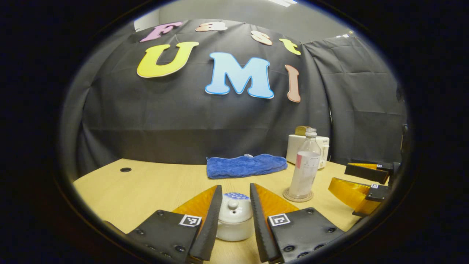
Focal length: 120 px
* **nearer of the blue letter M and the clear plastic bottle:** the clear plastic bottle
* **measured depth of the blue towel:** 49.2 cm
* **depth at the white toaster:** 56.8 cm
